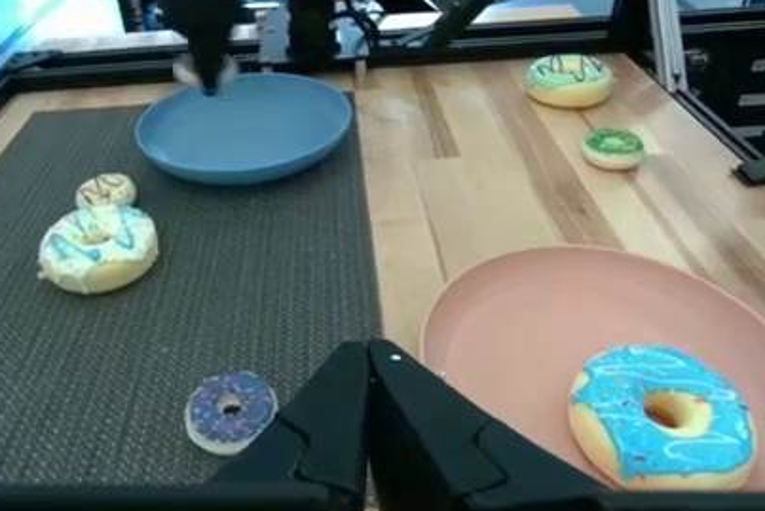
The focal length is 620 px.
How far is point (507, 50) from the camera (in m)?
0.737
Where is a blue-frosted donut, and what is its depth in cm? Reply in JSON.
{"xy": [661, 418], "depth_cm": 30.0}
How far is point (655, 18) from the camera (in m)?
0.665
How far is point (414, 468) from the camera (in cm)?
7.3
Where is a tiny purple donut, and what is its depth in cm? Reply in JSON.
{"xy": [230, 403], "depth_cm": 33.1}
